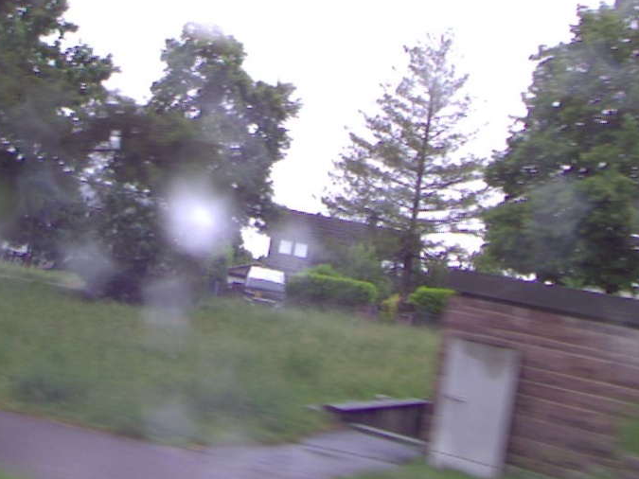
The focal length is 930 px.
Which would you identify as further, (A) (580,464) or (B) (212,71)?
(B) (212,71)

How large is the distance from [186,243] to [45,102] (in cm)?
1367

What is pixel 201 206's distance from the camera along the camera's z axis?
82.6 ft

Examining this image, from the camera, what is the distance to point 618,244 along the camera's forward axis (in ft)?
79.7

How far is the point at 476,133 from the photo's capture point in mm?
51045

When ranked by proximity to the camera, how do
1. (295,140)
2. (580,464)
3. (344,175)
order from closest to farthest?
(580,464)
(295,140)
(344,175)

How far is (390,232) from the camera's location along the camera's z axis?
46870mm

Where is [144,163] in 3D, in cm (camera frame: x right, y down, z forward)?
(-225, -94, 1179)

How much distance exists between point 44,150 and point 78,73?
46.1ft

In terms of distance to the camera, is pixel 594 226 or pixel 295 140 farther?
pixel 295 140

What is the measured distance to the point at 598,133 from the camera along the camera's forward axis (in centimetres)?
2680

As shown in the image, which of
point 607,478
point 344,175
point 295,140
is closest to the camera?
point 607,478

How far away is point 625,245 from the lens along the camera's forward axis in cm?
2416

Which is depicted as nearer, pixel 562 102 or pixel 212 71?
pixel 562 102

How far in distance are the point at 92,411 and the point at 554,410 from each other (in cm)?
405

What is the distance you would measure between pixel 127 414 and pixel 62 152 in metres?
5.64

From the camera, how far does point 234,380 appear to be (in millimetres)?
10881

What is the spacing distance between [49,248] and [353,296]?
60.7 feet

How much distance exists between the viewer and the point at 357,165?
4879 cm

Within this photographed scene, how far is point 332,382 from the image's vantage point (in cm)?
1317

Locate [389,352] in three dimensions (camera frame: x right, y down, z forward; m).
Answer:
(1.29, 2.10, 18.17)

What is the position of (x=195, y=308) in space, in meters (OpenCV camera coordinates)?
(-3.32, 1.73, 24.46)

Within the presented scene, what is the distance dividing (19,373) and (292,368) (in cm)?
508
